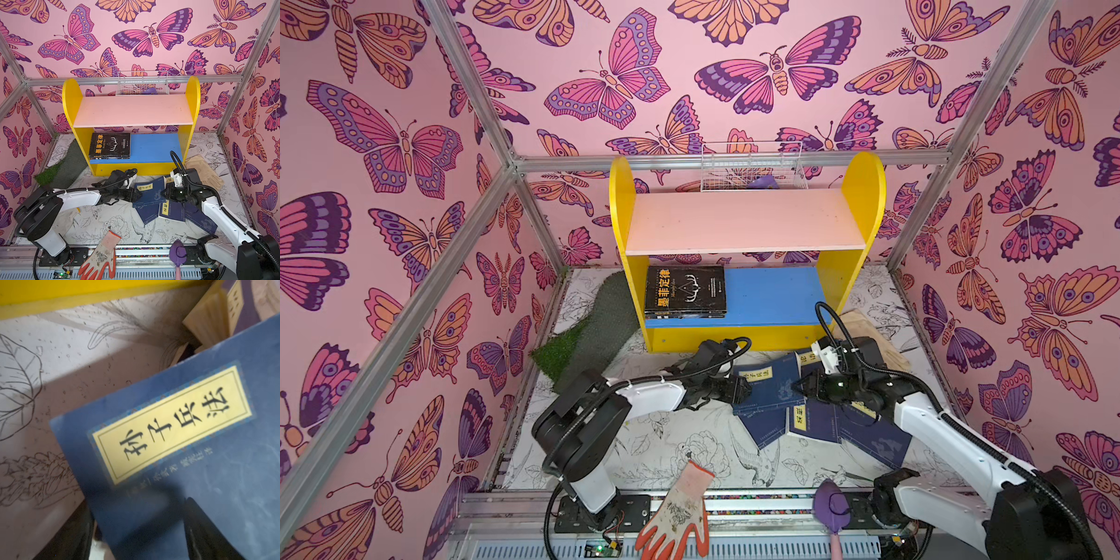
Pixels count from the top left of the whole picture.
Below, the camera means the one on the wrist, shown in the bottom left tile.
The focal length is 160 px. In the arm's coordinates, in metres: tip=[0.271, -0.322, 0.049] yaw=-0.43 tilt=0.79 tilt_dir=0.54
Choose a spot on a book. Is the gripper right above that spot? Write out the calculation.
Book: pixel (263, 450)
Going straight down, the gripper lands at: (137, 507)
Error right in the picture ~ 0.064 m
Error up in the picture ~ 0.031 m
Picture right, in the arm's axes = (cos(yaw), sin(yaw)) = (cos(-0.43), sin(-0.43)) = (0.909, -0.417)
Picture up, in the arm's axes = (-sin(yaw), cos(yaw)) = (0.417, 0.909)
Move = error right * picture right + error up * picture up = 0.064 * (0.909, -0.417) + 0.031 * (0.417, 0.909) = (0.071, 0.001) m
Goal = tip + move = (0.271, -0.322) + (0.071, 0.001) = (0.342, -0.321) m
Length of the move = sqrt(0.071**2 + 0.001**2) = 0.071 m
Lined up (within 0.02 m)? 0.071 >= 0.02, so no
